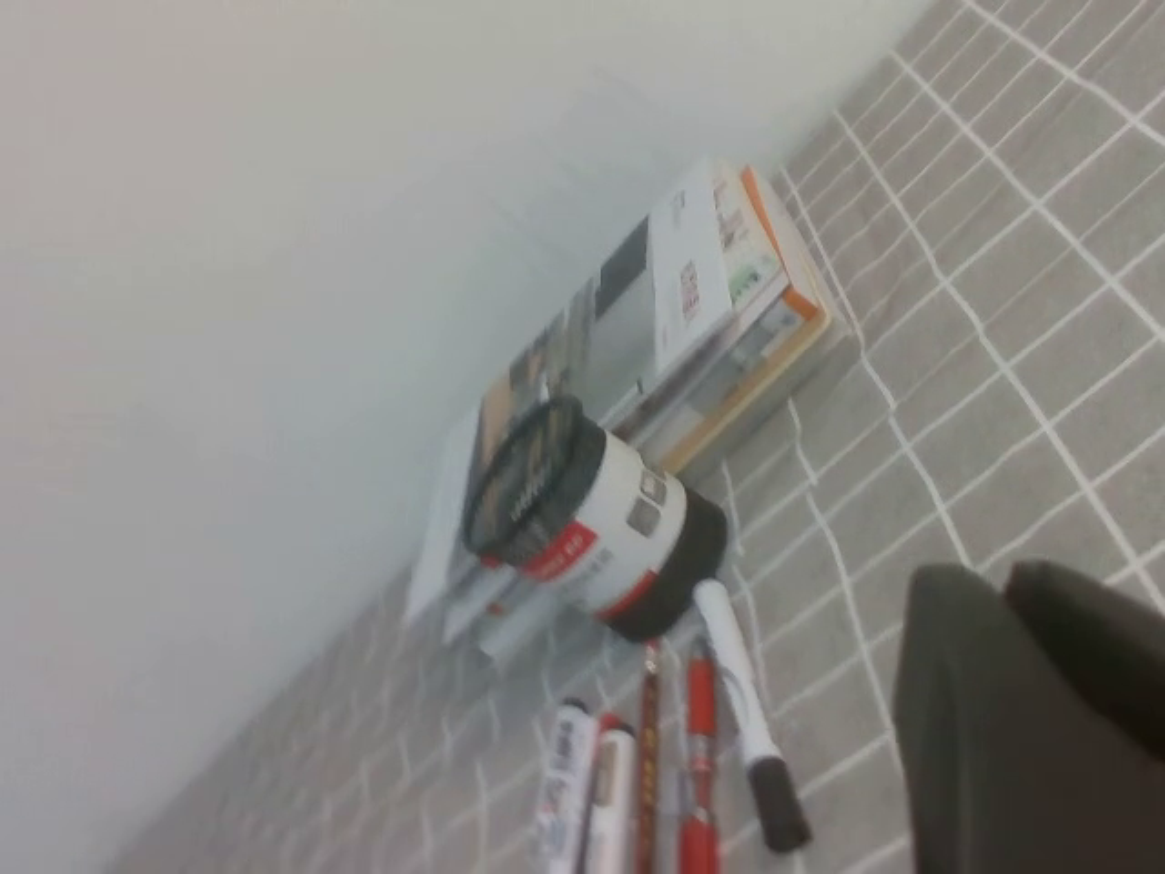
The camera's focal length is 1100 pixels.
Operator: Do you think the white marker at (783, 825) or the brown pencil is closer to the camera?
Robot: Between the white marker at (783, 825) and the brown pencil, the one that comes first in depth is the white marker.
